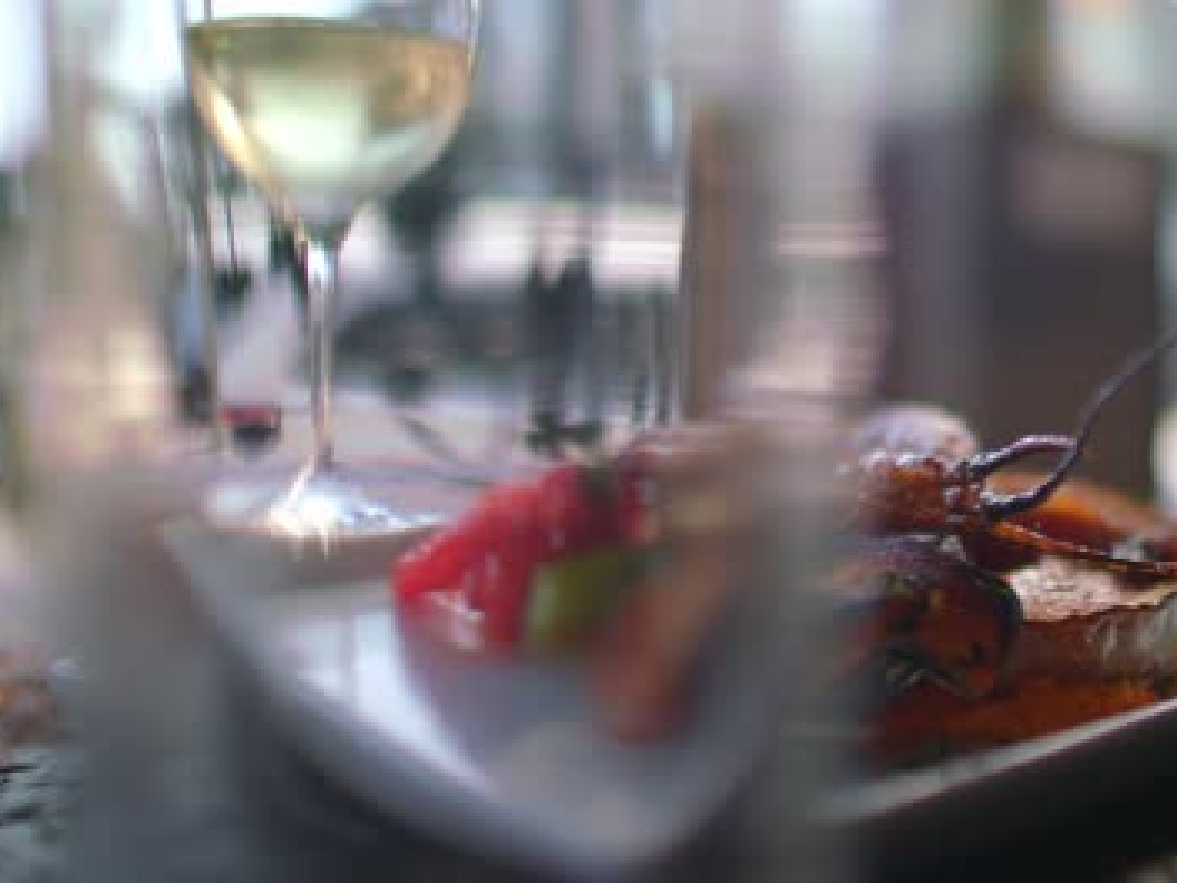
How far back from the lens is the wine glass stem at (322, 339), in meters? 0.629 m.
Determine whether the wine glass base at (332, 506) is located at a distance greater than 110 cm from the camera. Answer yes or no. No.
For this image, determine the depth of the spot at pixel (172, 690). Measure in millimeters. 470 mm.
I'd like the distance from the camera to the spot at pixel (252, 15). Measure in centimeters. 63.3 cm.
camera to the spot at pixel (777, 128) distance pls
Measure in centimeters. 44.7 cm.
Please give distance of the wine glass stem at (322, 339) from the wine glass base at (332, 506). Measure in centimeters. 11.2 cm.
